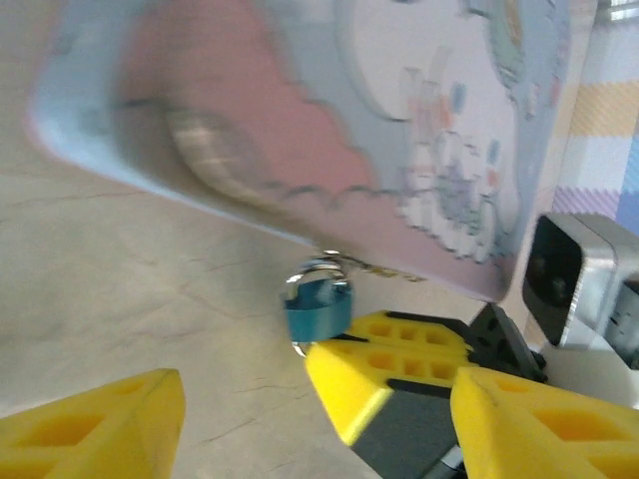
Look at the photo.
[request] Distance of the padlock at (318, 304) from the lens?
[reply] Maybe 0.137 metres.
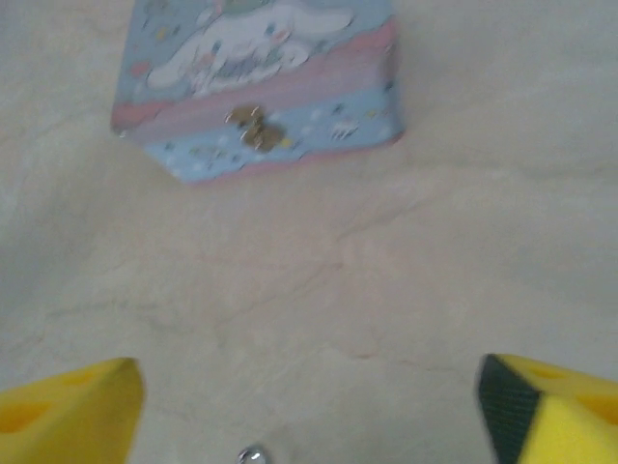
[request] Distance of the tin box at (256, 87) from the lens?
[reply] Maybe 0.200 metres.
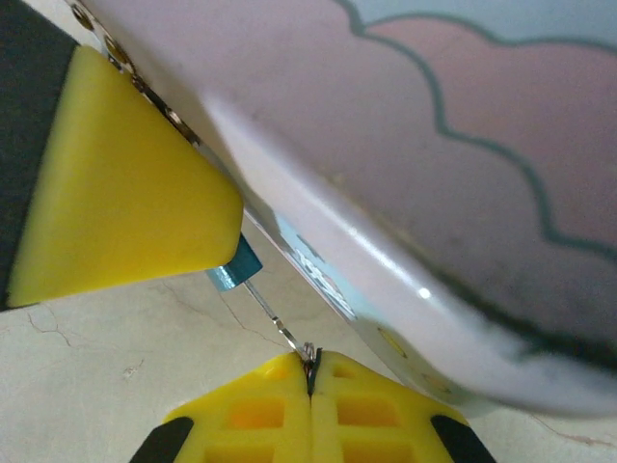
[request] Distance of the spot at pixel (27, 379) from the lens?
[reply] Maybe 0.173 metres.
